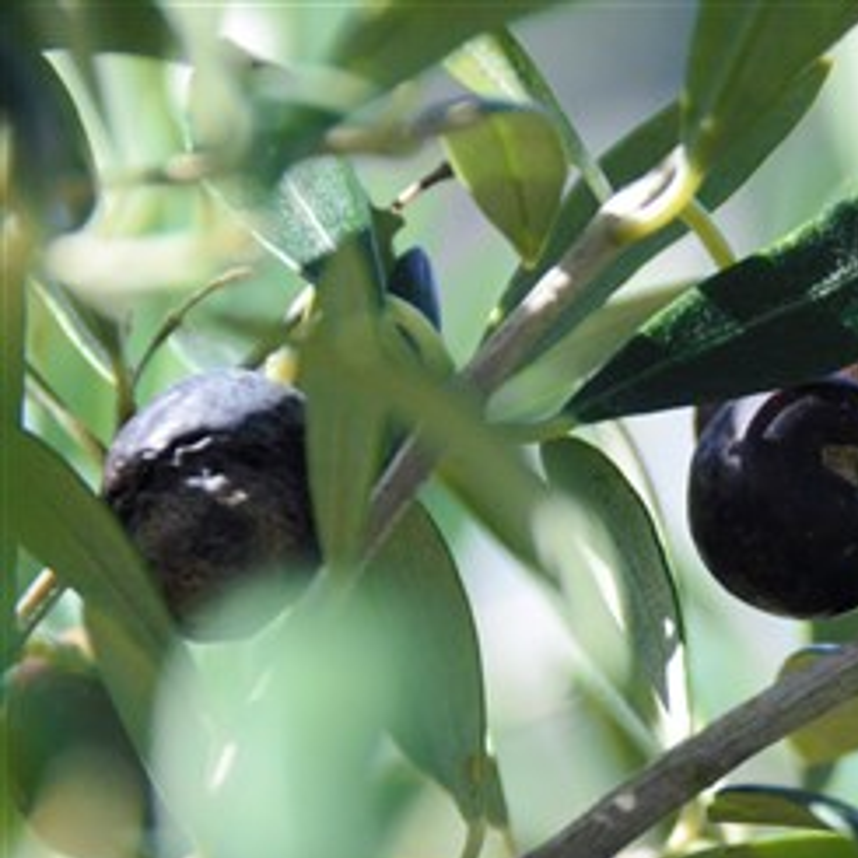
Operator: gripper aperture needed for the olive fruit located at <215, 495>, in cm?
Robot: In reality, the olive fruit located at <215, 495> is 1.5 centimetres wide.
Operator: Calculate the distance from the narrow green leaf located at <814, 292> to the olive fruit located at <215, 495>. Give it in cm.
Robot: The distance separating the narrow green leaf located at <814, 292> and the olive fruit located at <215, 495> is roughly 4.6 centimetres.
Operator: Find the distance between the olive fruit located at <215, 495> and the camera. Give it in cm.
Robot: The olive fruit located at <215, 495> sits 33.8 centimetres from the camera.
